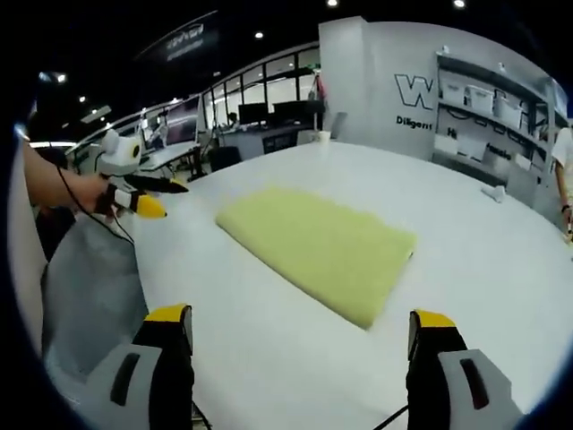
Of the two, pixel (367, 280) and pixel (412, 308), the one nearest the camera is pixel (412, 308).
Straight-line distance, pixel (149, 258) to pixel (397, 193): 64.4 cm.
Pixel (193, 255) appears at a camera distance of 31.6 cm.
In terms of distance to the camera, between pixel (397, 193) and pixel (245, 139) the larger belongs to pixel (245, 139).
